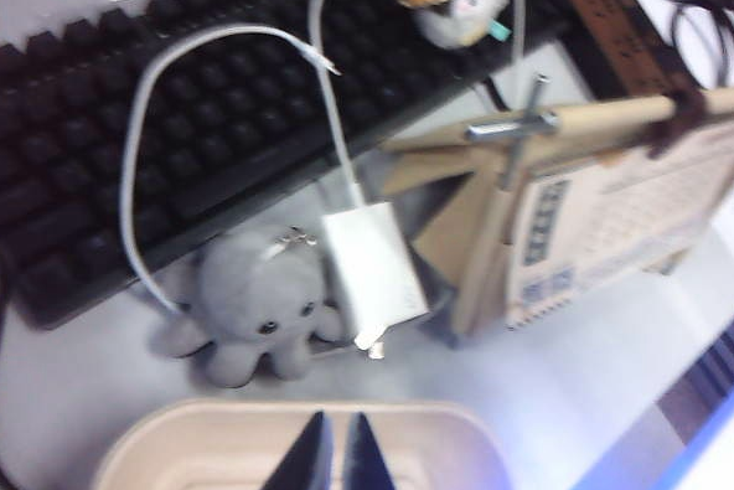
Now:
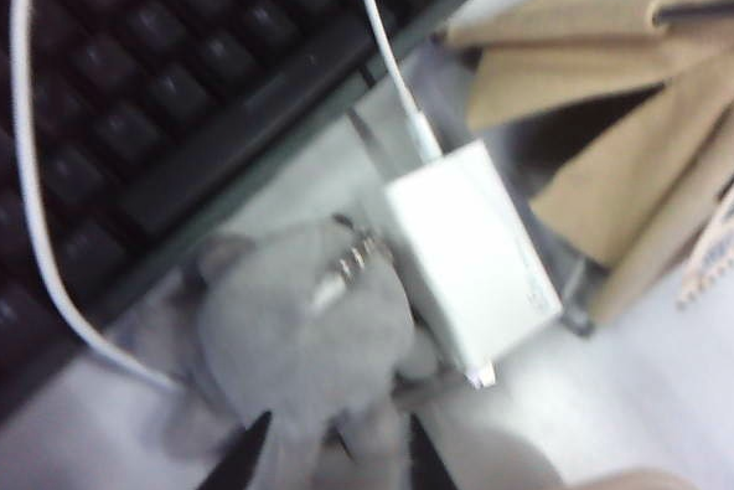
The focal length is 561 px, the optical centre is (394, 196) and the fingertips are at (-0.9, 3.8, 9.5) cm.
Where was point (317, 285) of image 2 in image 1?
[266, 247]
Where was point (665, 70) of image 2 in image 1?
[473, 163]
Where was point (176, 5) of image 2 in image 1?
[223, 104]
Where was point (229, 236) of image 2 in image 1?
[228, 238]
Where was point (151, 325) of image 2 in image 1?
[172, 271]
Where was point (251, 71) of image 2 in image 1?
[258, 143]
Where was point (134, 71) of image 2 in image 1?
[193, 134]
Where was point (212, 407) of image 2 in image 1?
[198, 321]
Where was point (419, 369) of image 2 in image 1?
[330, 333]
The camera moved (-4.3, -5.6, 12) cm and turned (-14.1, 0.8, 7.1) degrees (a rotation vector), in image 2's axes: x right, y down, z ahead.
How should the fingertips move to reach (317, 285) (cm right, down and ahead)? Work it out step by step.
In image 1: (266, 247)
Lens distortion: small
With the camera's turn undone = (266, 247) rotated by (14.1, -0.8, -7.1) degrees = (256, 125)
Shift in y = 125 - 285 = -160 px
Pixels from centre = 125 - 196 = -71 px
Depth = (focal length * move down - pixels from centre * move ahead) / shift = (561 * (-5.6) - (-71) * 12) / (-160) = (-3141.6 - (-852)) / (-160) = -2289.6 / (-160) = 14.3 cm
Right of the camera = (x - centre x) * depth / focal length = (317 - 394) * 14.3 / 561 = -2.0 cm
Down from the camera = (y - centre y) * depth / focal length = (285 - 196) * 14.3 / 561 = 2.3 cm
Offset = (right, down, depth) - fingertips = (-2.0, 2.3, 14.3) - (-0.9, 3.8, 9.5) = (-1.1, -1.5, 4.8) cm
Would the fingertips close on that exact spot? no
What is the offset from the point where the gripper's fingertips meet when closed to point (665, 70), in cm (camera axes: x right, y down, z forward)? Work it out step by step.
In image 1: (473, 163)
Lens distortion: small
With the camera's turn undone = (473, 163) rotated by (14.1, -0.8, -7.1) degrees = (455, 10)
Shift in x = 455 - 665 = -210 px
Pixels from centre = 455 - 394 = 61 px
Depth = (focal length * move right - pixels from centre * move ahead) / shift = (561 * (-4.3) - 61 * 12) / (-210) = (-2412.3 - 732) / (-210) = -3144.3 / (-210) = 15.0 cm
Right of the camera = (x - centre x) * depth / focal length = (665 - 394) * 15.0 / 561 = 7.2 cm
Down from the camera = (y - centre y) * depth / focal length = (70 - 196) * 15.0 / 561 = -3.4 cm
Offset = (right, down, depth) - fingertips = (7.2, -3.4, 15.0) - (-0.9, 3.8, 9.5) = (8.1, -7.2, 5.5) cm
Would the fingertips close on that exact spot? no
